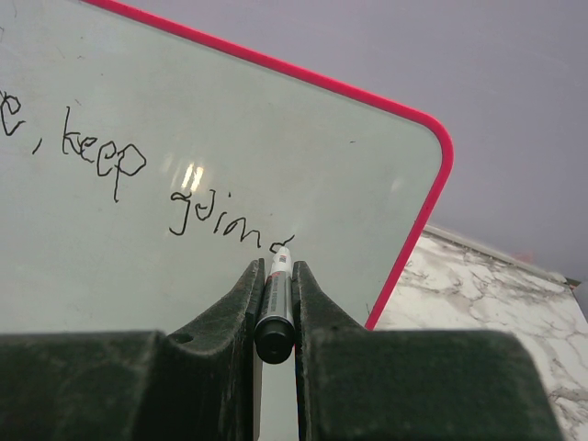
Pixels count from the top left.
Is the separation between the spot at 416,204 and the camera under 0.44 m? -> yes
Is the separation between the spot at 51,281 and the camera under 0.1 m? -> no
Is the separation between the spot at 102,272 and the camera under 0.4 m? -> yes
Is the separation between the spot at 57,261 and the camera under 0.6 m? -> yes
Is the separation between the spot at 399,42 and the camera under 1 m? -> yes
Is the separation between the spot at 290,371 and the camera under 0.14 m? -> no
